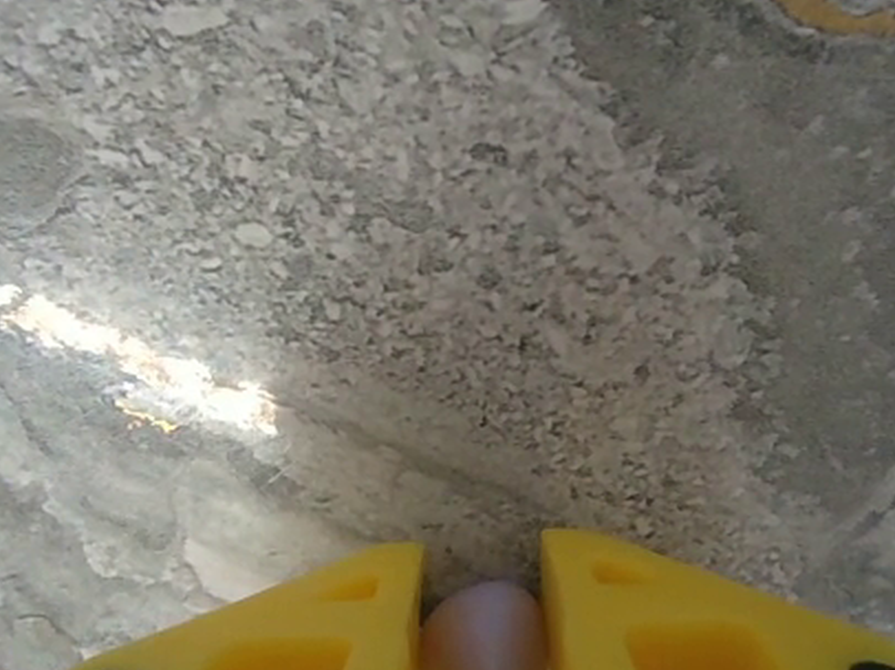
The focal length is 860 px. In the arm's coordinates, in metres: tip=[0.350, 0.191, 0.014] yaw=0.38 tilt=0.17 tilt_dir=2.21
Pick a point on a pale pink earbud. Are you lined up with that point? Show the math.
Pale pink earbud: pixel (483, 657)
Where the gripper would land: (485, 575)
Gap right in the image ~ 0.000 m
Gap up in the image ~ -0.002 m
Image right, in the arm's axes = (cos(yaw), sin(yaw)) = (cos(0.38), sin(0.38)) = (0.929, 0.371)
Image up, in the arm's axes = (-sin(yaw), cos(yaw)) = (-0.371, 0.929)
Move = gap right * image right + gap up * image up = 0.000 * (0.929, 0.371) + (-0.002) * (-0.371, 0.929) = (0.001, -0.002) m
Target = tip + move = (0.350, 0.191) + (0.001, -0.002) = (0.351, 0.189) m
Distance to move = sqrt(0.001**2 + (-0.002)**2) = 0.002 m
Lined up (within 0.02 m)? 0.002 < 0.02, so yes
